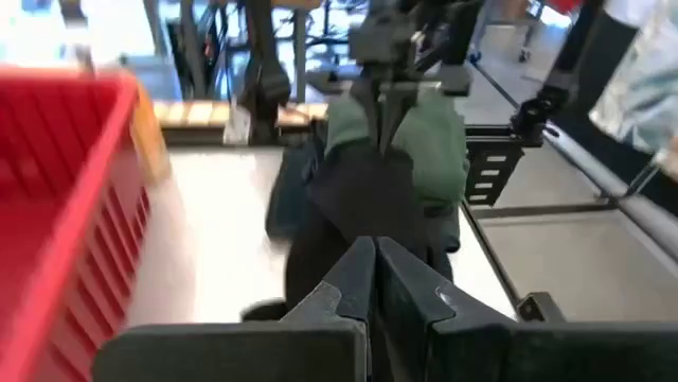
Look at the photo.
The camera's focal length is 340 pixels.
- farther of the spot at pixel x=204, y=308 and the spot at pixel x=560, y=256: the spot at pixel x=560, y=256
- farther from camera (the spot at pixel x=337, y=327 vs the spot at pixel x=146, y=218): the spot at pixel x=146, y=218
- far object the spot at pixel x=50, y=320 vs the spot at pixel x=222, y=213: the spot at pixel x=222, y=213
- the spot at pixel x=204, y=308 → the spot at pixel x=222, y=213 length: 175 millimeters
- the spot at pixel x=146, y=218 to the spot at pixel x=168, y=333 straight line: 578 millimeters
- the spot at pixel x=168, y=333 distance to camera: 35 millimeters
